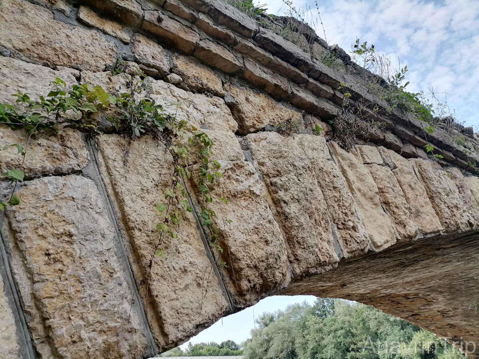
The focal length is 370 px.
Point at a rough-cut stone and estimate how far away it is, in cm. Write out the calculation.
Pixel: (183, 255)
Edges: (115, 135), (193, 334)
Size in the image = sqrt((193 - 115)**2 + (334 - 135)**2) = 214 px
Physical size ~ 68.0 cm
Depth = focal length * physical size / size in the image = 370 * 68.0 / 214 = 117.6 cm
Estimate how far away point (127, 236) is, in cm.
113.7
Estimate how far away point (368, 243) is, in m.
1.726
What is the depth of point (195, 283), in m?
1.183
